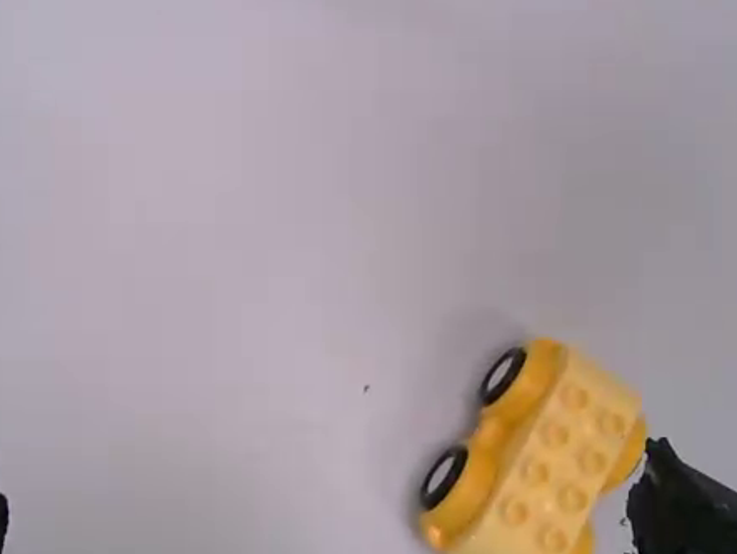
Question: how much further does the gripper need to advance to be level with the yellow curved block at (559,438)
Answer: 11.2 centimetres.

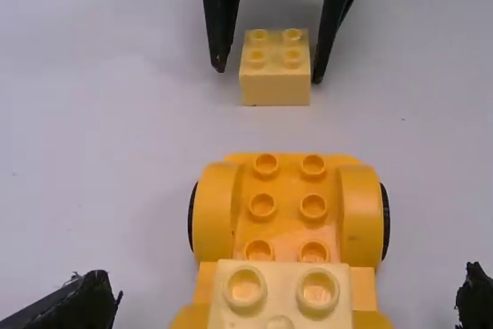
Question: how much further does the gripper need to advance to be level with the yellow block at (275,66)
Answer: 9.2 centimetres.

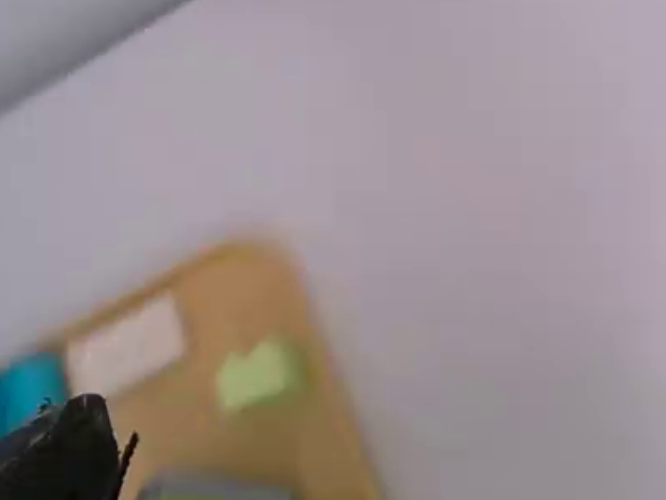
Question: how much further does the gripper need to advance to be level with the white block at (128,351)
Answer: 19.9 centimetres.

